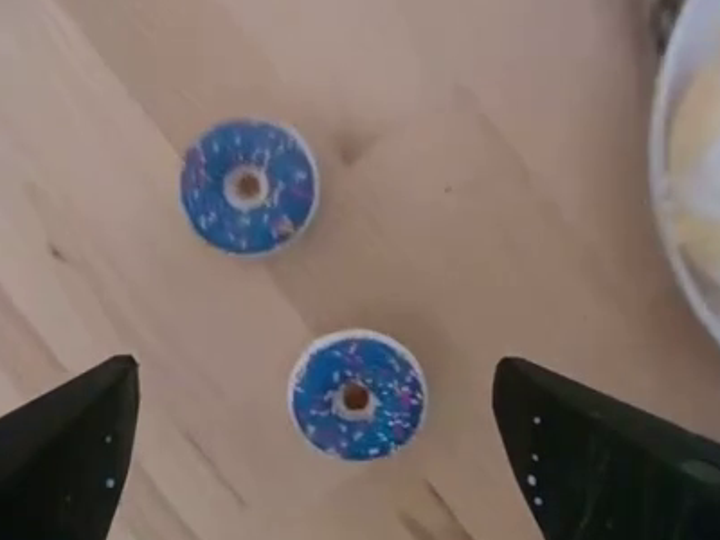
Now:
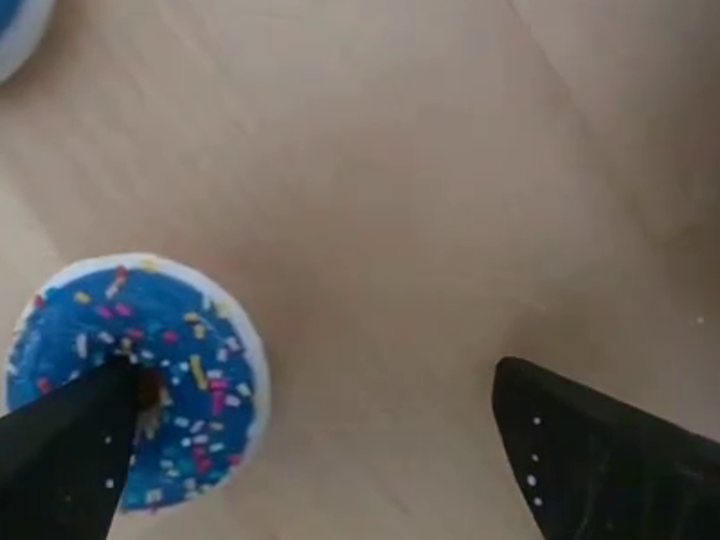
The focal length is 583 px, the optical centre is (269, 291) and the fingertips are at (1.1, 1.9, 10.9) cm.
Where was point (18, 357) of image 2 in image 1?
[301, 383]
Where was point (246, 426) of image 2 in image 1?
[419, 414]
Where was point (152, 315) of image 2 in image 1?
[372, 361]
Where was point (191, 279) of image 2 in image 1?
[388, 342]
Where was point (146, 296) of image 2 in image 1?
[369, 351]
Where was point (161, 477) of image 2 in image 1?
[378, 441]
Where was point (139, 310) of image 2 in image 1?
[366, 359]
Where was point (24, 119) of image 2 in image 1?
[292, 261]
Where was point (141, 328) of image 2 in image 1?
[366, 367]
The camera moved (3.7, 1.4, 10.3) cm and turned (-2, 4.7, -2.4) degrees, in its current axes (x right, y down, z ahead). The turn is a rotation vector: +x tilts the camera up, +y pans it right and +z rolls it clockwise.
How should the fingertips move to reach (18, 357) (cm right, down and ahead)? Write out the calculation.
Match in image 1: (301, 383)
Lens distortion: small
Corrected for the turn = (301, 383) rotated by (2, -4.7, 2.4) degrees = (250, 362)
Shift in x = 250 - 18 = 232 px
Pixels from centre = 250 - 269 = -19 px
Depth = (focal length · move right - pixels from centre · move ahead) / shift = (583 · 3.7 - (-19) · 10.3) / 232 = (2157.1 - (-195.7)) / 232 = 2352.8 / 232 = 10.1 cm
Right of the camera = (x - centre x) · depth / focal length = (18 - 269) · 10.1 / 583 = -4.3 cm
Down from the camera = (y - centre y) · depth / focal length = (357 - 291) · 10.1 / 583 = 1.1 cm
Offset = (right, down, depth) - fingertips = (-4.3, 1.1, 10.1) - (1.1, 1.9, 10.9) = (-5.4, -0.8, -0.8) cm
Between the fingers? no
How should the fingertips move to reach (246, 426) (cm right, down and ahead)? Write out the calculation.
Match in image 1: (419, 414)
Lens distortion: small
Corrected for the turn = (419, 414) rotated by (2, -4.7, 2.4) degrees = (363, 396)
Shift in x = 363 - 246 = 117 px
Pixels from centre = 363 - 269 = 94 px
Depth = (focal length · move right - pixels from centre · move ahead) / shift = (583 · 3.7 - 94 · 10.3) / 117 = (2157.1 - 968.2) / 117 = 1188.9 / 117 = 10.2 cm
Right of the camera = (x - centre x) · depth / focal length = (246 - 269) · 10.2 / 583 = -0.4 cm
Down from the camera = (y - centre y) · depth / focal length = (426 - 291) · 10.2 / 583 = 2.4 cm
Offset = (right, down, depth) - fingertips = (-0.4, 2.4, 10.2) - (1.1, 1.9, 10.9) = (-1.5, 0.5, -0.7) cm
Between the fingers? yes
